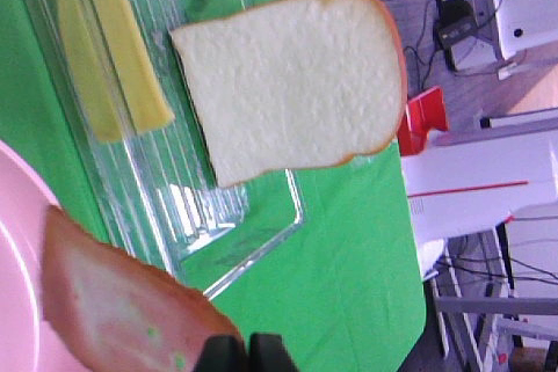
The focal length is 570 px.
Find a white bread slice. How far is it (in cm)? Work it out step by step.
Position in the image: (296, 78)
Edge pixels: (196, 112), (402, 56)
Apparent span = √((402 - 196)² + (112 - 56)²) = 213 px
Real span ≈ 13.2 cm
Depth = focal length × real span / apparent span = 570 × 13.2 / 213 = 35.3 cm
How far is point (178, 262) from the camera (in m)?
0.29
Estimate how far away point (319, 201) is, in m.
0.51
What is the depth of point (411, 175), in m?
1.81
